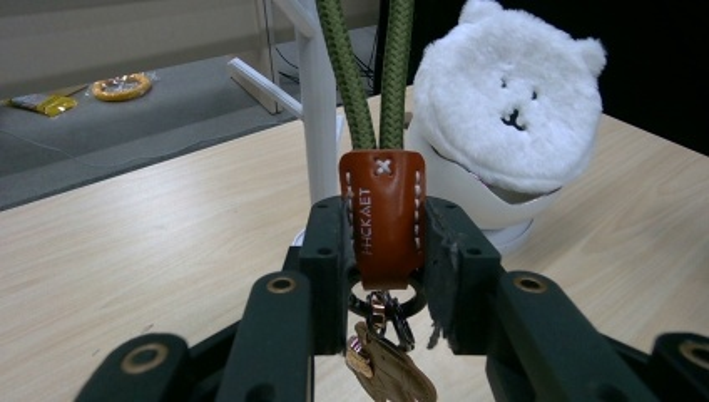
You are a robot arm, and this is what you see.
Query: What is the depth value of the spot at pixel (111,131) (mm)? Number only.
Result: 1609
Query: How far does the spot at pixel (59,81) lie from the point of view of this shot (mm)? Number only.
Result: 1224
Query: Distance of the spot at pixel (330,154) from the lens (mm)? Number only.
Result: 230
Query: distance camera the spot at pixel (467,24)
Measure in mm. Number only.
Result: 262
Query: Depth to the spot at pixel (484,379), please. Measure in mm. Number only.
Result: 236
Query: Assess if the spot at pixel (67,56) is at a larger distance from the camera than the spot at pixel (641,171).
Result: Yes.
